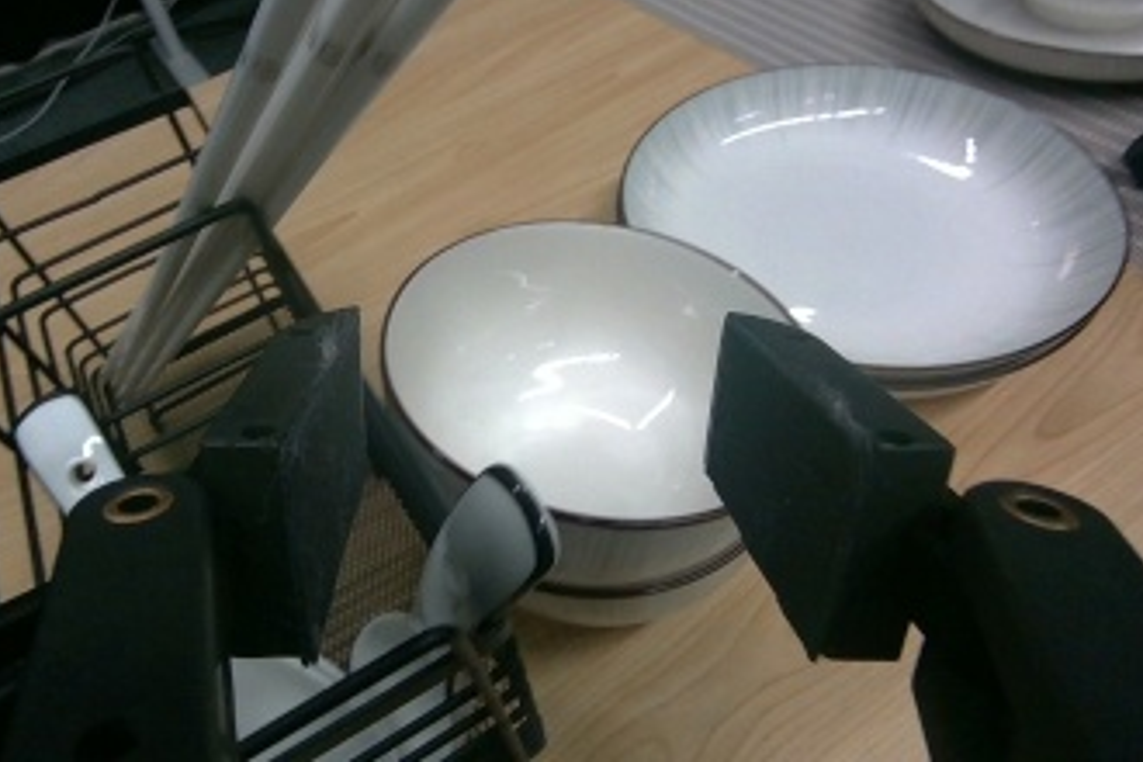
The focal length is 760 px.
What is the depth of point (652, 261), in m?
0.236
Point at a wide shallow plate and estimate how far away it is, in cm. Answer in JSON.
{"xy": [871, 181], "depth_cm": 33.2}
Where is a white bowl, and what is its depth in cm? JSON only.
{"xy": [555, 323], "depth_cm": 23.3}
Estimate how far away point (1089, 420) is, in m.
0.262
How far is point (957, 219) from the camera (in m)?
0.311
